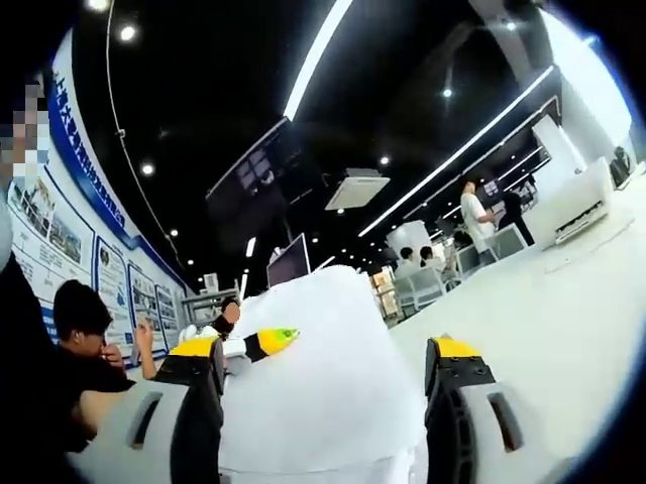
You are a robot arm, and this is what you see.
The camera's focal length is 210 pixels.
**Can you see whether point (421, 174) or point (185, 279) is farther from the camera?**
Point (185, 279)

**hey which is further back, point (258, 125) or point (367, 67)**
Point (258, 125)

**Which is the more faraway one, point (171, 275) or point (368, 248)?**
Point (368, 248)

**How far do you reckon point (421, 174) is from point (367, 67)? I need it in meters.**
2.90 m

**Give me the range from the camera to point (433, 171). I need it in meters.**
3.79 m

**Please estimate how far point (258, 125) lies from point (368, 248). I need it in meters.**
4.23 m

